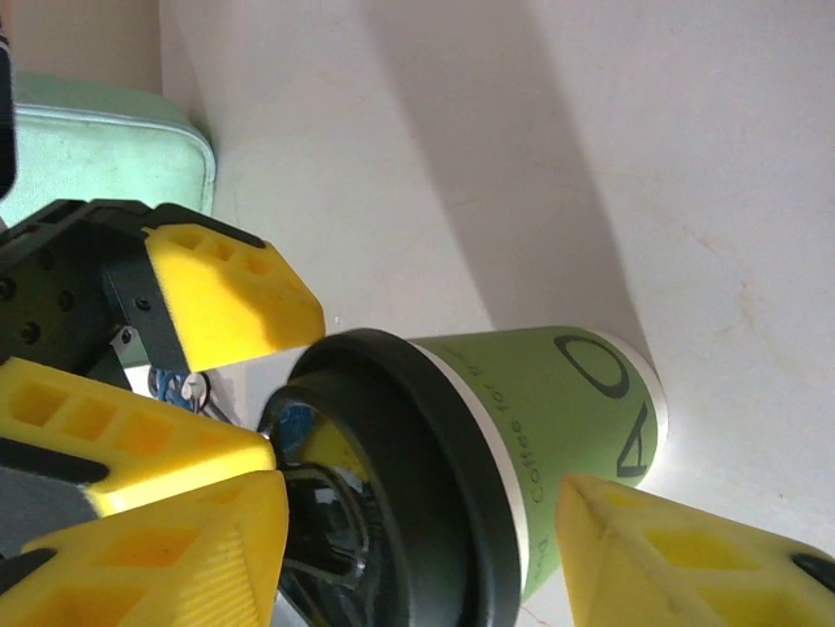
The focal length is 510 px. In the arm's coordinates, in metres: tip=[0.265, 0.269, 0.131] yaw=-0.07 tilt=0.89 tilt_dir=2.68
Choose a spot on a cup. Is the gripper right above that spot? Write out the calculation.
Cup: pixel (574, 404)
Going straight down, the gripper lands at: (465, 477)
Gap right in the picture ~ -0.005 m (measured parallel to the ground, though from here the point appears right of the landing spot)
Gap up in the picture ~ 0.004 m
Picture right, in the arm's axes = (cos(yaw), sin(yaw)) = (cos(-0.07), sin(-0.07)) = (0.998, -0.070)
Picture up, in the arm's axes = (-sin(yaw), cos(yaw)) = (0.070, 0.998)
Move = gap right * picture right + gap up * picture up = -0.005 * (0.998, -0.070) + 0.004 * (0.070, 0.998) = (-0.005, 0.004) m
Target = tip + move = (0.265, 0.269) + (-0.005, 0.004) = (0.260, 0.273) m
Length of the move = sqrt((-0.005)**2 + 0.004**2) = 0.006 m
Lined up (within 0.02 m)? 0.006 < 0.02, so yes
